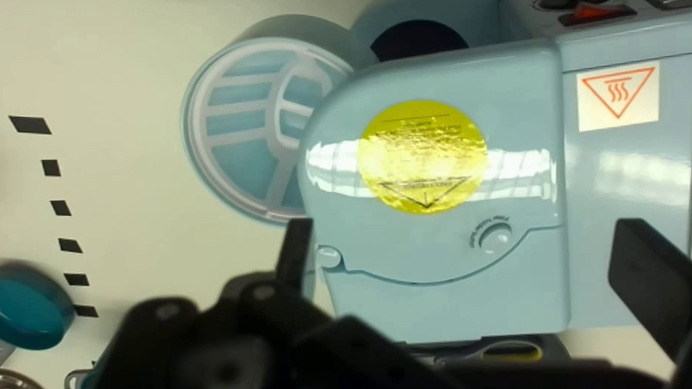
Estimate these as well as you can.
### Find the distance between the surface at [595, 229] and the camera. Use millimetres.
293 mm.

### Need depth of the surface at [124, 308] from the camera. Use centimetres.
67.1 cm.

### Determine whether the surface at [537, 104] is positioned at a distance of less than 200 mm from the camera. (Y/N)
N.

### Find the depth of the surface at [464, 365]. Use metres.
0.098 m.

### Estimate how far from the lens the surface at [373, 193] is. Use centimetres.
29.2 cm.

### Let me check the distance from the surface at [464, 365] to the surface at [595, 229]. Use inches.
8.9 in.

